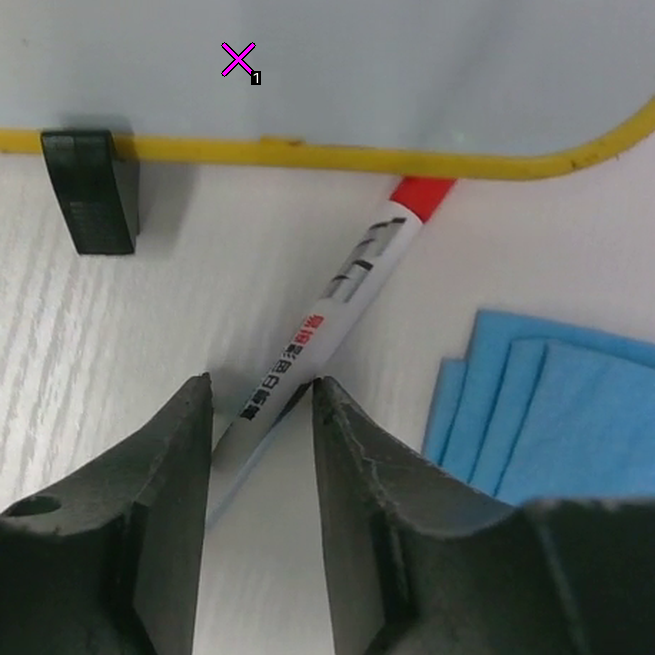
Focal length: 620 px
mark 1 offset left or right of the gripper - Left: 0.4 cm.
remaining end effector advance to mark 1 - 2.1 cm.
